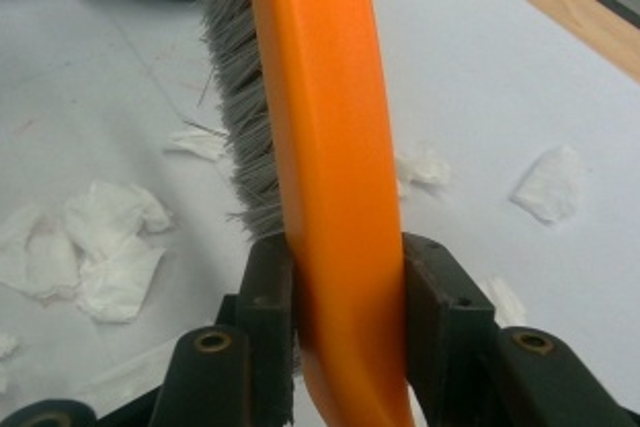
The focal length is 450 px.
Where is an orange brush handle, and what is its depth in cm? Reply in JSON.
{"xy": [316, 35], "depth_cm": 8.0}
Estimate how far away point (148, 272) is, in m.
0.220
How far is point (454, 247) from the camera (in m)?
0.240
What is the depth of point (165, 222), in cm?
23.4
